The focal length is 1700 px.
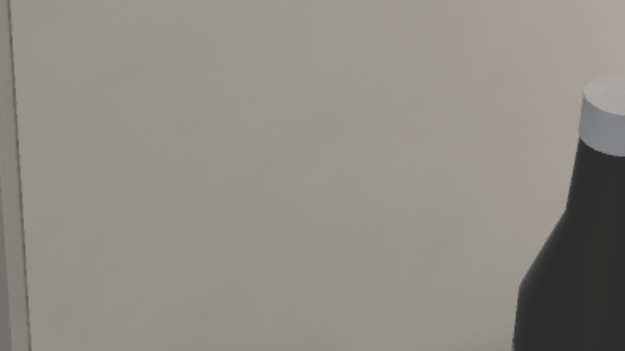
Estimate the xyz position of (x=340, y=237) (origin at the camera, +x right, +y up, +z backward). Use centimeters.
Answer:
(1.2, -2.7, -75.1)

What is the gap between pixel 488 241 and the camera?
2.617ft

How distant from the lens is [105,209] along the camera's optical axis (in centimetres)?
68.1

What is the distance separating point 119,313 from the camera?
712 millimetres

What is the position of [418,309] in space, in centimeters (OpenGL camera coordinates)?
(4.9, -6.2, -79.8)

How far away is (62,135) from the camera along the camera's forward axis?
653 millimetres

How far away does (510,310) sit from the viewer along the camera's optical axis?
82.9 cm

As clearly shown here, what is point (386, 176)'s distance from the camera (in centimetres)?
74.6

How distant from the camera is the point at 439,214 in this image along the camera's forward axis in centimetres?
77.3

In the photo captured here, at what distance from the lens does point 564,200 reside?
2.653 ft

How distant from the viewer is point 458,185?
0.770 metres
